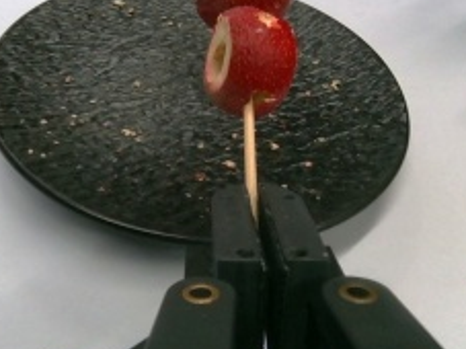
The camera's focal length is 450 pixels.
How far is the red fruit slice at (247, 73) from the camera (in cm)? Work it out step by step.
Actual size: about 2.6 cm
Edge pixels: (236, 114), (264, 14)
Size in pixels = sqrt((264 - 236)^2 + (114 - 14)^2) = 104 px
Depth = focal length * actual size / size in pixels = 450 * 2.6 / 104 = 11.2 cm
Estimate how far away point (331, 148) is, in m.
0.214
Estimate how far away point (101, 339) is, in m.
0.157
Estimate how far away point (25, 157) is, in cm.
17.6
